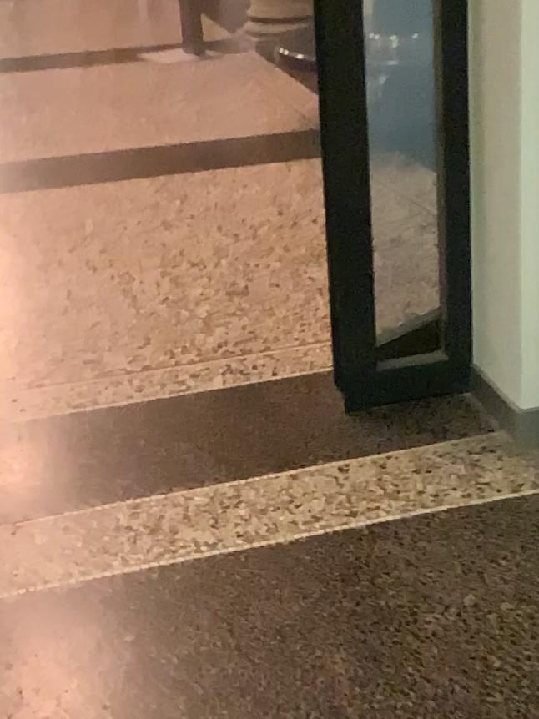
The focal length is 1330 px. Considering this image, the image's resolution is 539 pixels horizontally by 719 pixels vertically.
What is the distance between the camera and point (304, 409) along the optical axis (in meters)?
3.27

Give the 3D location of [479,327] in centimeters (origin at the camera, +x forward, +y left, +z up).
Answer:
(322, -51, 8)

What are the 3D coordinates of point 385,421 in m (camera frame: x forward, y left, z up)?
(3.16, -0.28, -0.15)

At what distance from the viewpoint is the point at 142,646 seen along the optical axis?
7.93 ft

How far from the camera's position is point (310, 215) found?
4626mm

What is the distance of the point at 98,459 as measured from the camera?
310 cm

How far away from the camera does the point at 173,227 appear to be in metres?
4.66

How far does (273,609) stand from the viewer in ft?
8.18

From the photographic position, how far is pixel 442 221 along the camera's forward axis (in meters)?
3.17

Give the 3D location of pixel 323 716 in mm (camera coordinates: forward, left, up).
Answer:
(2201, -89, -580)

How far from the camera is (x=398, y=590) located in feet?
8.27

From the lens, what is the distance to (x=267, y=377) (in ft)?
11.4
